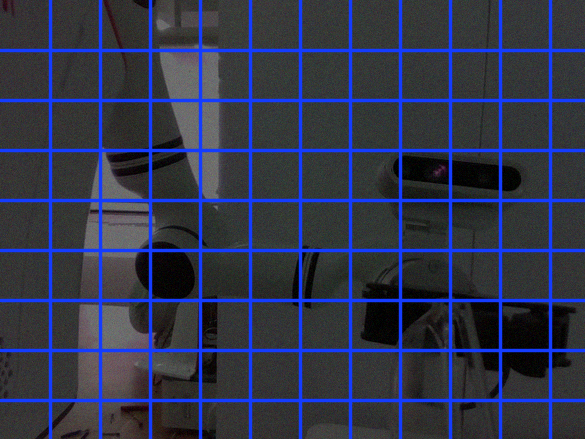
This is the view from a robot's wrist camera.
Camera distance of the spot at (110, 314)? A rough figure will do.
2827 mm

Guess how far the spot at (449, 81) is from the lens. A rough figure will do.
696 mm

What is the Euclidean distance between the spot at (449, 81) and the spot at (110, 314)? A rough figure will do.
2504 mm

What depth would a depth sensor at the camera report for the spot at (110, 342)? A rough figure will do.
2524 mm

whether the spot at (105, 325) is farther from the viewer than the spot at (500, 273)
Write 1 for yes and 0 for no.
1

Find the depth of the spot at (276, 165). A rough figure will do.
742 mm

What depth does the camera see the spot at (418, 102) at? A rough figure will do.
704 mm

